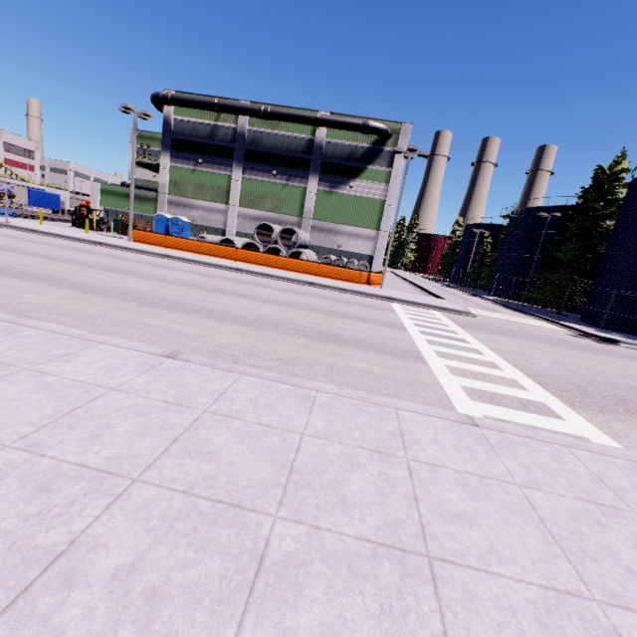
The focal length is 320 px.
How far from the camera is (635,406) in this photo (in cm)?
800

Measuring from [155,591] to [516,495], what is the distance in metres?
3.46

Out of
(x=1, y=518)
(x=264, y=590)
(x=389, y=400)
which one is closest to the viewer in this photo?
(x=264, y=590)

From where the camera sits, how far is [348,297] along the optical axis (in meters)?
18.6

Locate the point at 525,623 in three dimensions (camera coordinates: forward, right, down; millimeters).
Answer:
(2146, 1392, 2056)

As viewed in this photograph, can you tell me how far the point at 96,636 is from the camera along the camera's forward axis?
1696 mm

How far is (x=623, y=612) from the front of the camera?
7.69 feet

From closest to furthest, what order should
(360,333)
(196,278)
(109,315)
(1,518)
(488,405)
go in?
(1,518) → (488,405) → (109,315) → (360,333) → (196,278)

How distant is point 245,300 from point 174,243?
55.3ft

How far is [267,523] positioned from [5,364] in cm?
419

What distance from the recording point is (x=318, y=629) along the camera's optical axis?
191 cm

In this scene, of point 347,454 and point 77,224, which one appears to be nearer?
point 347,454

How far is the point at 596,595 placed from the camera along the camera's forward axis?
244 cm

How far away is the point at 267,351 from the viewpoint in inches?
283

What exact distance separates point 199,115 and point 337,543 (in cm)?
3943

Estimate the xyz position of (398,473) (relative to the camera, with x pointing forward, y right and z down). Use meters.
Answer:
(3.44, 0.87, 1.67)

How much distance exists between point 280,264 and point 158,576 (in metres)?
23.8

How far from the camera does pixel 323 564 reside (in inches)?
90.6

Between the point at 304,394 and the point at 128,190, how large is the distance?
39.6 m

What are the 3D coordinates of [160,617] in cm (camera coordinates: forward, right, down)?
(183, -90, 171)

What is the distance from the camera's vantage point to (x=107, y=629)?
5.69 feet

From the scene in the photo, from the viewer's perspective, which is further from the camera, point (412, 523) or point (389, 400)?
point (389, 400)

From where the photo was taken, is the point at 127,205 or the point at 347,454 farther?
the point at 127,205
